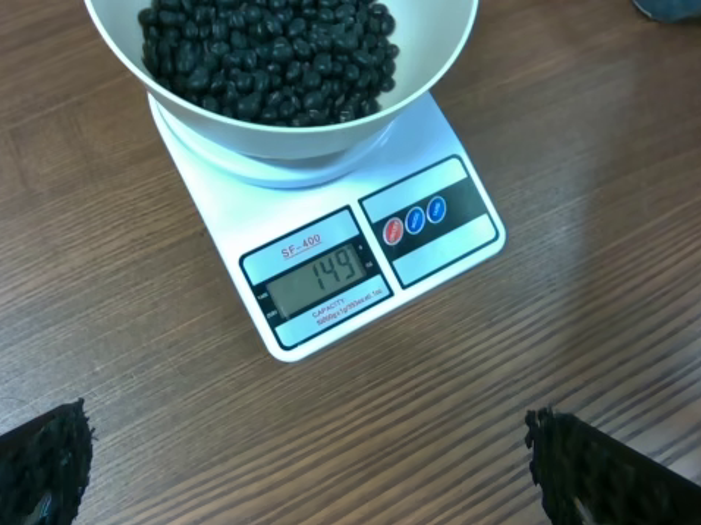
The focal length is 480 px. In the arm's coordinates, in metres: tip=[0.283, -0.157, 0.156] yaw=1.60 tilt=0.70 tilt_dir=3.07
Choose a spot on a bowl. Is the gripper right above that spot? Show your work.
Bowl: at (433, 22)
Going straight down, the gripper lands at: (293, 399)
Error right in the image ≈ 0.062 m
Error up in the image ≈ 0.181 m
Image right, in the arm's axes = (cos(yaw), sin(yaw)) = (cos(1.60), sin(1.60)) = (-0.029, 1.000)
Image up, in the arm's axes = (-sin(yaw), cos(yaw)) = (-1.000, -0.029)
Move = error right × image right + error up × image up = 0.062 × (-0.029, 1.000) + 0.181 × (-1.000, -0.029) = (-0.183, 0.057) m
New position = tip + move = (0.283, -0.157) + (-0.183, 0.057) = (0.100, -0.100) m
Distance to move = √((-0.183)² + 0.057²) = 0.192 m
Lined up (within 0.02 m)? 0.192 ≥ 0.02, so no
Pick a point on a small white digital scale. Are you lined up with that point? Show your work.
Small white digital scale: at (336, 248)
Going straight down, the gripper lands at: (293, 399)
Error right in the image ≈ 0.020 m
Error up in the image ≈ 0.079 m
Image right, in the arm's axes = (cos(yaw), sin(yaw)) = (cos(1.60), sin(1.60)) = (-0.029, 1.000)
Image up, in the arm's axes = (-sin(yaw), cos(yaw)) = (-1.000, -0.029)
Move = error right × image right + error up × image up = 0.020 × (-0.029, 1.000) + 0.079 × (-1.000, -0.029) = (-0.080, 0.018) m
New position = tip + move = (0.283, -0.157) + (-0.080, 0.018) = (0.203, -0.139) m
Distance to move = √((-0.080)² + 0.018²) = 0.082 m
Lined up (within 0.02 m)? 0.082 ≥ 0.02, so no
